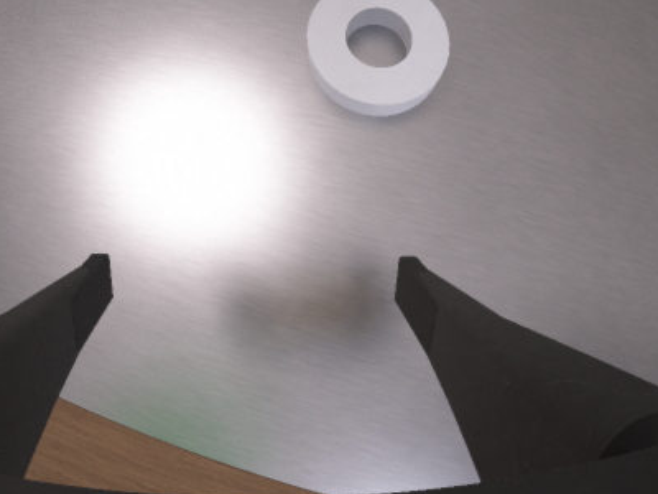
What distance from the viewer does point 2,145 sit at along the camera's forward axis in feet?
0.79

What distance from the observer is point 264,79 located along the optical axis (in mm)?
242

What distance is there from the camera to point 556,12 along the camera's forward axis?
0.24m

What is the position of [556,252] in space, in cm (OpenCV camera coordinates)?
(11.7, 0.3, 24.2)

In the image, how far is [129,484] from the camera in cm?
116.1

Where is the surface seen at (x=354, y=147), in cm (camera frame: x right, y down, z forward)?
(1.3, -4.8, 24.2)

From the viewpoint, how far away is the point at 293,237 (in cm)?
24.1

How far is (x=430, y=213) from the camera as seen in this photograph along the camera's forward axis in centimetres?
24.1

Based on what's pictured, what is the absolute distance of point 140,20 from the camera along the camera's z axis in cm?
24.2

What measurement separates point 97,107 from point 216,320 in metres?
0.13

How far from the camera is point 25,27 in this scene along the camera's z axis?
0.24 metres

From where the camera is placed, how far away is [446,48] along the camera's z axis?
0.733 ft

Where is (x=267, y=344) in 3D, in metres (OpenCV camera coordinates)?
(-0.029, 0.048, 0.240)

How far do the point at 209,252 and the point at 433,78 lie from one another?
0.446 ft
